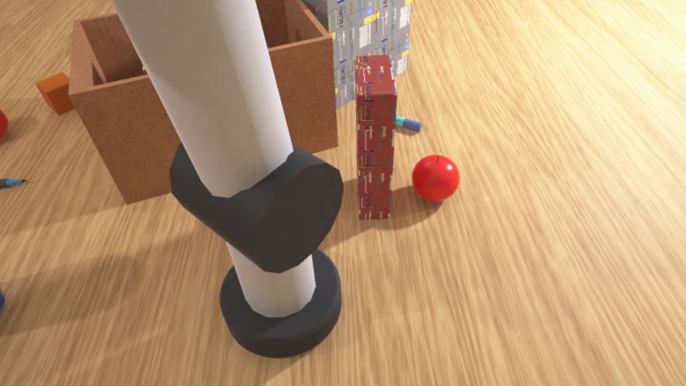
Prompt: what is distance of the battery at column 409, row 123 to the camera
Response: 69.0 centimeters.

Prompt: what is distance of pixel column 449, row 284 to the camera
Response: 50.4 centimeters.

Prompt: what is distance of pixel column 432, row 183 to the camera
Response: 55.6 centimeters.

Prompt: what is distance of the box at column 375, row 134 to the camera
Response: 47.9 centimeters.

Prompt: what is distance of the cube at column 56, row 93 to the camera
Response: 73.9 centimeters.

